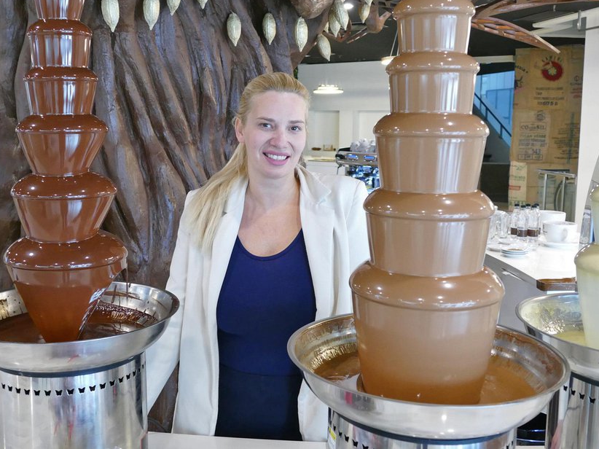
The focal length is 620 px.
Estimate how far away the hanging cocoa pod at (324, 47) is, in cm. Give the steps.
Opposite edges: (319, 34), (329, 61)
Real size ≈ 16.4 cm
Size in pixels = √((329 − 319)² + (61 − 34)²) = 29 px
Depth = focal length × real size / size in pixels = 620 × 16.4 / 29 = 350.6 cm
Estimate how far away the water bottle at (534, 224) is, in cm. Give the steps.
Opposite edges: (534, 204), (534, 245)
Real size ≈ 27.1 cm
Size in pixels = 245 − 204 = 41 px
Depth = focal length × real size / size in pixels = 620 × 27.1 / 41 = 409.8 cm
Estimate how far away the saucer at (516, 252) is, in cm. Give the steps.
Opposite edges: (500, 252), (528, 252)
Real size ≈ 16.2 cm
Size in pixels = 528 − 500 = 28 px
Depth = focal length × real size / size in pixels = 620 × 16.2 / 28 = 358.7 cm
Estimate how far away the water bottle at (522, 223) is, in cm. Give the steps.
Opposite edges: (523, 205), (521, 241)
Real size ≈ 23.4 cm
Size in pixels = √((523 − 521)² + (241 − 205)²) = 36 px
Depth = focal length × real size / size in pixels = 620 × 23.4 / 36 = 403.0 cm
